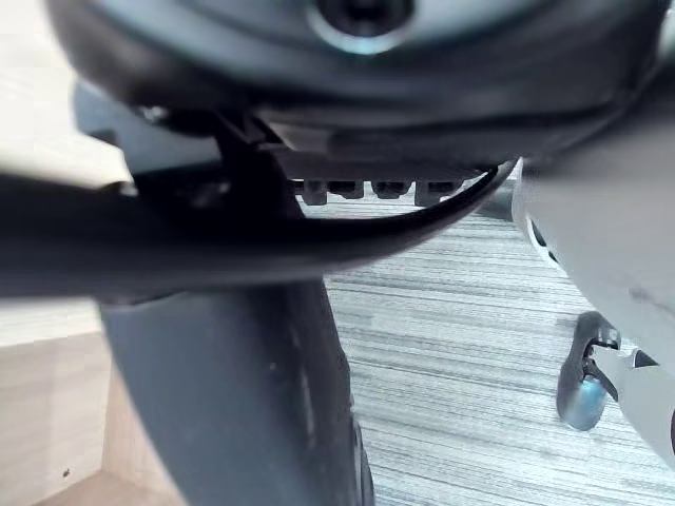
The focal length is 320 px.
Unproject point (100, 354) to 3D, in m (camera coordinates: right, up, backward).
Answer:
(-0.523, -0.204, -0.689)

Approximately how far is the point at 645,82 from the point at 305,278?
74mm

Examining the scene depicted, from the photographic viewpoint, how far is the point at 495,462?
0.569m

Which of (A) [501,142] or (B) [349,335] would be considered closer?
(A) [501,142]

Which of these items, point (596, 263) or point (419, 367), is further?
point (419, 367)

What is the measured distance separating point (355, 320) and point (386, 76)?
633mm

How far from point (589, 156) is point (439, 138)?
53 mm

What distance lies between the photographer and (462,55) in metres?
0.046

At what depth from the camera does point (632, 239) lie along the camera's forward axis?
8.6cm

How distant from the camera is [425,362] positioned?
2.015 ft

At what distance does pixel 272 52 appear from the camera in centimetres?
4.3

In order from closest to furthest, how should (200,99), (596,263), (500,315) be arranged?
(200,99) → (596,263) → (500,315)

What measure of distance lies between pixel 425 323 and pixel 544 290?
21.4 cm

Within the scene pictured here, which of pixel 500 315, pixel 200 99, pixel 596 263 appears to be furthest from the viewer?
pixel 500 315

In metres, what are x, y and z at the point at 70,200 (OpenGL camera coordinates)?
(-0.032, 0.007, -0.037)

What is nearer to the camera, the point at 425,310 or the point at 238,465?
the point at 238,465

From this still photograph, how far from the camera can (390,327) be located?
0.638 meters

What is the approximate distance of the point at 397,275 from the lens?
2.104ft

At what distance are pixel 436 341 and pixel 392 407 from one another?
156 mm

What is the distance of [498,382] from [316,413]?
615 mm

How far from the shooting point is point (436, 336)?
2.007ft

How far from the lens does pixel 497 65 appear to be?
47mm

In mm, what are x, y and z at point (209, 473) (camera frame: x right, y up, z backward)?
(-26, -41, -61)
